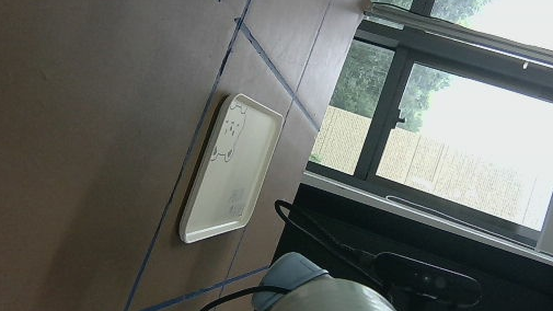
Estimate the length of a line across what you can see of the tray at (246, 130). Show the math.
Real span ~ 22.3 cm
Edge pixels: (209, 236), (256, 102)
Span in pixels = sqrt((256 - 209)**2 + (236 - 102)**2) = 142 px
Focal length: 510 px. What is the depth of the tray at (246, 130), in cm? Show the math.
Distance from the camera = focal length * real span / span in pixels = 510 * 22.3 / 142 = 80.1 cm
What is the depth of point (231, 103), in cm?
71.3
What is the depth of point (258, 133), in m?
0.89
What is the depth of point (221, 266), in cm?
93.9
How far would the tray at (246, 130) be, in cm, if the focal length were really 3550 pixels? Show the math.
Distance from the camera = focal length * real span / span in pixels = 3550 * 22.3 / 142 = 557.5 cm
